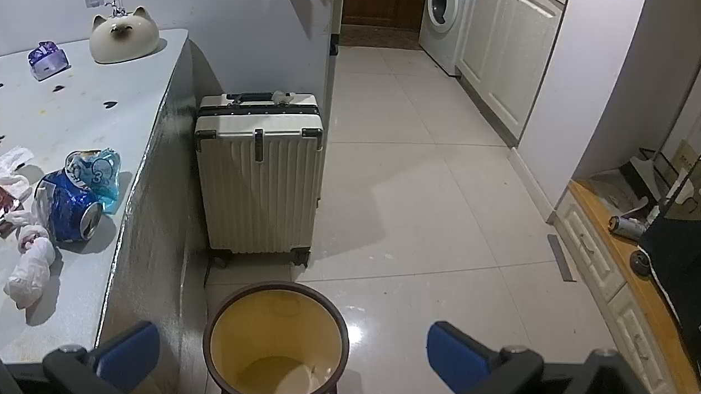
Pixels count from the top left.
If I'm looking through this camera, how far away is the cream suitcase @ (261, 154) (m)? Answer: approximately 1.089 meters
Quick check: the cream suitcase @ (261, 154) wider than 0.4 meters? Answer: no
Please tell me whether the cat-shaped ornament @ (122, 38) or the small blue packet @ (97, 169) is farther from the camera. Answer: the cat-shaped ornament
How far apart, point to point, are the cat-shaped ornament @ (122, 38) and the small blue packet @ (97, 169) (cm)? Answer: approximately 48.8 centimeters
